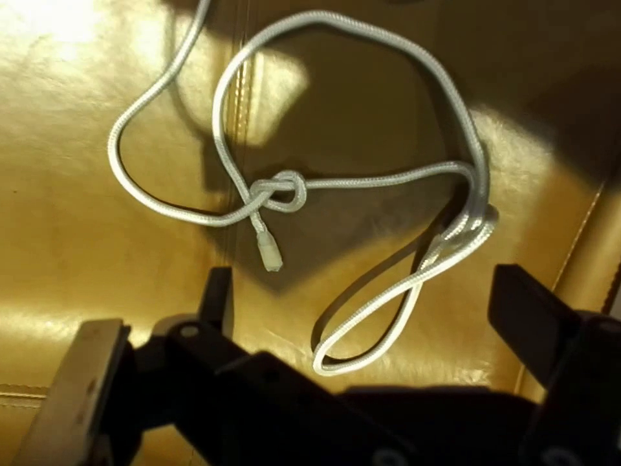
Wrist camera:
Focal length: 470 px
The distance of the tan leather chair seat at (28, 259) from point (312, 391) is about 27.7 centimeters.
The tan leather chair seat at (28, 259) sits 29.5 centimeters from the camera.
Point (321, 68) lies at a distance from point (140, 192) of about 12.9 centimeters.
